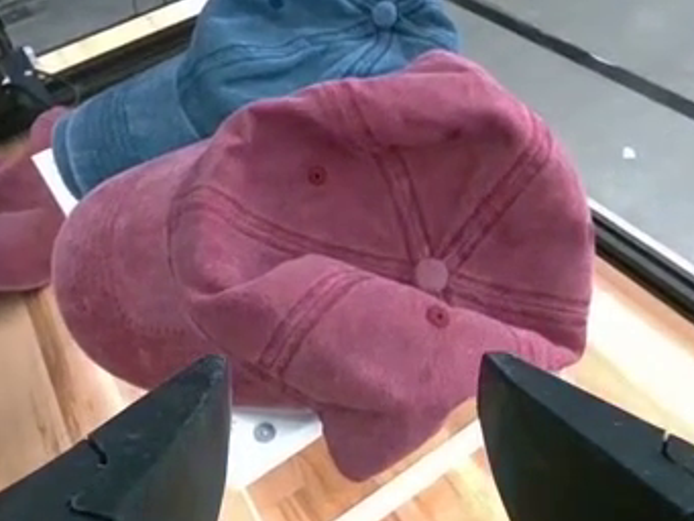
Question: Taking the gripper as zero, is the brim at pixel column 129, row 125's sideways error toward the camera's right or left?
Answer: Left

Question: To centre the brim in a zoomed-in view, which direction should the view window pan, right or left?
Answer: Left

